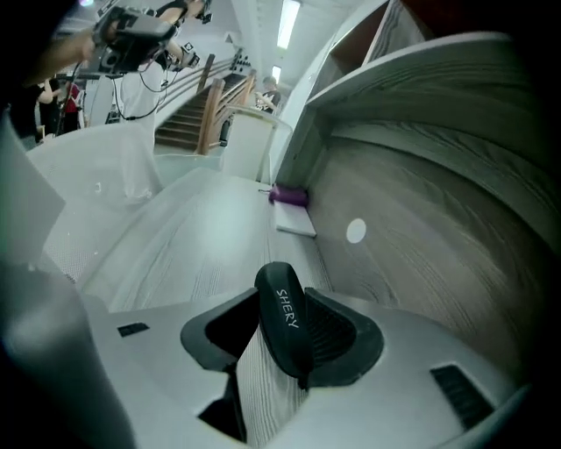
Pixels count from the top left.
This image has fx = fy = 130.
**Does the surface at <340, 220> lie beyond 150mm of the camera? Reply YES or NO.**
YES.

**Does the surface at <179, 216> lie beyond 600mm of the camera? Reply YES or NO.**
NO.

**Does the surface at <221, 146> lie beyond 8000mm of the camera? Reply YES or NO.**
NO.

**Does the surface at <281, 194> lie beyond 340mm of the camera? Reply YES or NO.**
YES.

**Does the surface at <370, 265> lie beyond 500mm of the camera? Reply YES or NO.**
NO.

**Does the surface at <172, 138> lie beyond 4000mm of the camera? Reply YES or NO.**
NO.

